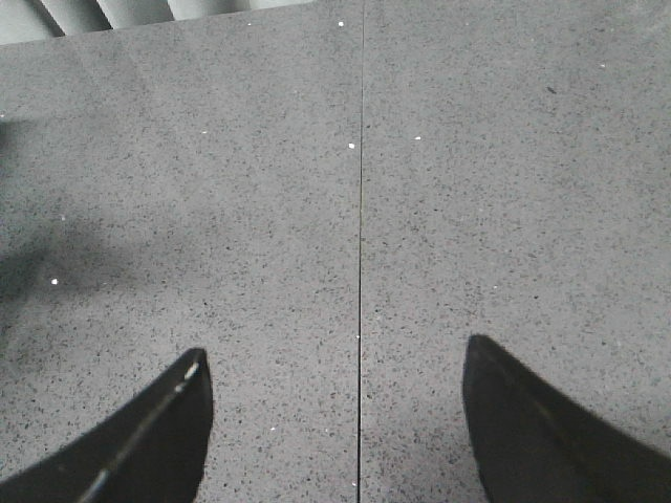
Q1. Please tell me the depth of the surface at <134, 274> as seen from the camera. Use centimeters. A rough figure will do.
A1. It's about 42 centimeters away.

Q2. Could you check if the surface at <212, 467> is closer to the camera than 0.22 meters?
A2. No.

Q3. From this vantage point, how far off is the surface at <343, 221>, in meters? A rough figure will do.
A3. Looks like 0.42 meters.

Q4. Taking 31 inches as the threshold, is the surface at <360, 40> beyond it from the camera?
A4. No.

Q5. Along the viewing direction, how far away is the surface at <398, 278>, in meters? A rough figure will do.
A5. Roughly 0.38 meters.

